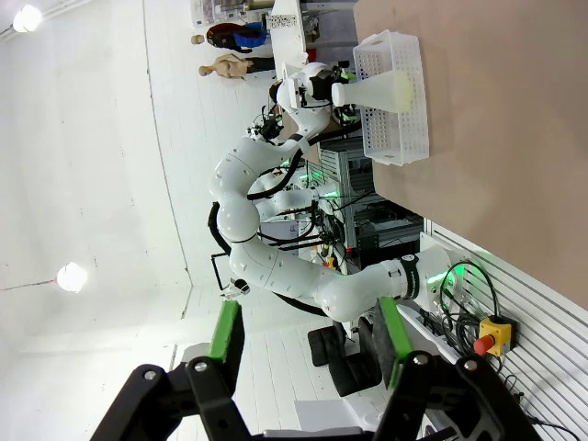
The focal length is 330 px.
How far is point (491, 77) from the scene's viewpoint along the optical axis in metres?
0.427

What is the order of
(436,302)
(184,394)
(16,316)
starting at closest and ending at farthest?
(184,394) → (436,302) → (16,316)

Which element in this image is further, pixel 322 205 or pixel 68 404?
pixel 68 404

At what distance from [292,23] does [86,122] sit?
3822 millimetres

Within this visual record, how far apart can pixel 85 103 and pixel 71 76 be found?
51.8 cm

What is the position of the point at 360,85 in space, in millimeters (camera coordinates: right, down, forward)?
(141, -307, 680)

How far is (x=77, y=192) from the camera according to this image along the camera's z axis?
4.102 metres

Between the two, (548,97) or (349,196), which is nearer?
(548,97)

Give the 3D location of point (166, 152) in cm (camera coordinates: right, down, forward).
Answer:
(-180.7, -101.0, 433.4)

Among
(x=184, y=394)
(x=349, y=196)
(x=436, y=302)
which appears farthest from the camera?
(x=349, y=196)

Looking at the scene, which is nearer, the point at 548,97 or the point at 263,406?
the point at 548,97

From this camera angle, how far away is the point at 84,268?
435.6 centimetres

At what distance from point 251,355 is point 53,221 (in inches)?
142.01

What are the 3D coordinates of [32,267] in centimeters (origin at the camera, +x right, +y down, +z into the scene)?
(-420.0, 67.5, 408.9)

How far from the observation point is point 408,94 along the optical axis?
623mm

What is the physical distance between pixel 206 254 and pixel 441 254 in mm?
4294

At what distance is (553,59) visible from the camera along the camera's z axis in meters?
0.296

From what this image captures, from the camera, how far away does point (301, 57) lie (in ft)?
5.127

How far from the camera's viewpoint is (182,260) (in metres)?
4.710

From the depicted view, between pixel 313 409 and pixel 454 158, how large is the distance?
1220 mm

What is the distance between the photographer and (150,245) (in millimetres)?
4549

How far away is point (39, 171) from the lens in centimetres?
386.6

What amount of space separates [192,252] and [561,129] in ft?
15.824
